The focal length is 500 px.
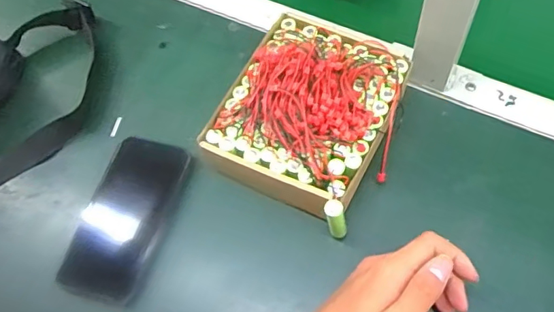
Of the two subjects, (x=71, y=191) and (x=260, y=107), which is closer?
(x=260, y=107)

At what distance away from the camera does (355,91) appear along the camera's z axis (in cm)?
43.0

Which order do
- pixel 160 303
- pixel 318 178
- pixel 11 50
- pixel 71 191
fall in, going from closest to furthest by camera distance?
1. pixel 318 178
2. pixel 160 303
3. pixel 71 191
4. pixel 11 50

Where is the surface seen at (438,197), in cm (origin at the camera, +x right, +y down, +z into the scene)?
(15.0, 3.8, 45.3)

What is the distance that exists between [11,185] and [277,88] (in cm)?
27.1

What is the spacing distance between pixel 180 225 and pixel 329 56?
203mm

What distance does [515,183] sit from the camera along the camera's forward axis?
0.45m

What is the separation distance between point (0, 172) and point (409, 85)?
39.8cm

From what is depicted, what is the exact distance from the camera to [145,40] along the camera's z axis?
54.5 centimetres

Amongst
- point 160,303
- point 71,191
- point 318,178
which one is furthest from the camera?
point 71,191

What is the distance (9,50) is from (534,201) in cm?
53.7

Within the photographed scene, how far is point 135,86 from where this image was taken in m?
0.53

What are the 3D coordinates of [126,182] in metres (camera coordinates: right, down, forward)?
(-0.139, 0.025, 0.481)

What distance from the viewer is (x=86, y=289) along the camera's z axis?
1.472ft

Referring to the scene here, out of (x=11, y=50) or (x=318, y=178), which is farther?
(x=11, y=50)

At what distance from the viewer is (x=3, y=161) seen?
500 millimetres

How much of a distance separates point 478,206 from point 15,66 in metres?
0.48

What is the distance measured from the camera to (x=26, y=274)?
0.45 meters

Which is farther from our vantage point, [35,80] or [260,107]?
[35,80]

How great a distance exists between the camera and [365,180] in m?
0.45

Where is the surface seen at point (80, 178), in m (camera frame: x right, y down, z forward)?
(-0.183, 0.022, 0.488)

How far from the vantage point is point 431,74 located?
47.3 centimetres

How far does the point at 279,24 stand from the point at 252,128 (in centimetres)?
11.8
